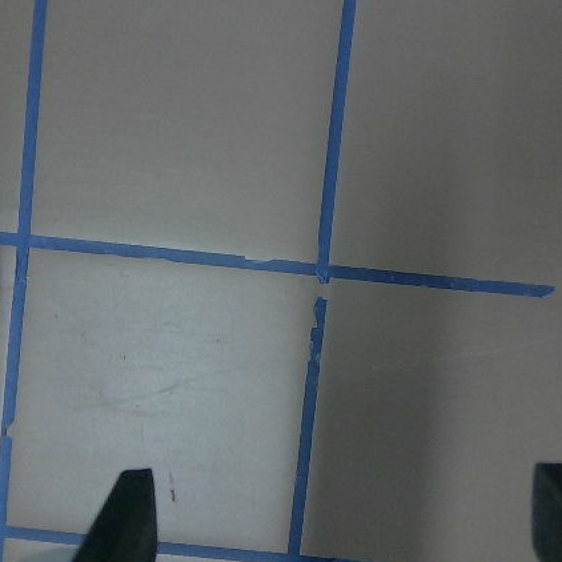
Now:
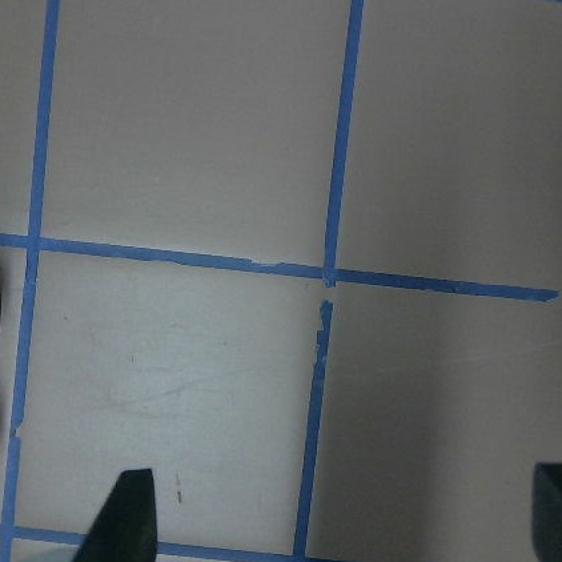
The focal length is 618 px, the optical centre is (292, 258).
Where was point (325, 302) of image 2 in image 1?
[319, 299]
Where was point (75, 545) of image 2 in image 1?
[73, 545]
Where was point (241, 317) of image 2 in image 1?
[234, 315]
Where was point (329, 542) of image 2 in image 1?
[324, 540]
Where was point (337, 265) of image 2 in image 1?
[331, 262]
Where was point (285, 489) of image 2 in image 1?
[280, 487]
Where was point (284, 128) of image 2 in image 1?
[277, 123]
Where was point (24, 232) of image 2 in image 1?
[14, 229]
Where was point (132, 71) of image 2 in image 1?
[122, 65]
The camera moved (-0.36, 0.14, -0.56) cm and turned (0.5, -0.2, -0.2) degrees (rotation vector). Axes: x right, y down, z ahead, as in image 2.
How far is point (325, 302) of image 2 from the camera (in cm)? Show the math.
Match in image 1: (319, 299)
Lens distortion: small
Corrected for the turn = (319, 299) rotated by (-0.5, 0.2, 0.2) degrees = (321, 305)
Shift in x = 321 - 325 = -4 px, too small to triangulate
Estimated depth: about 49.9 cm
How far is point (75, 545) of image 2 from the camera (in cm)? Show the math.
Match in image 1: (73, 545)
Lens distortion: small
Corrected for the turn = (73, 545) rotated by (-0.5, 0.2, 0.2) degrees = (74, 550)
Shift in y = 550 - 545 = 5 px, too small to triangulate
Estimated depth: about 50.8 cm
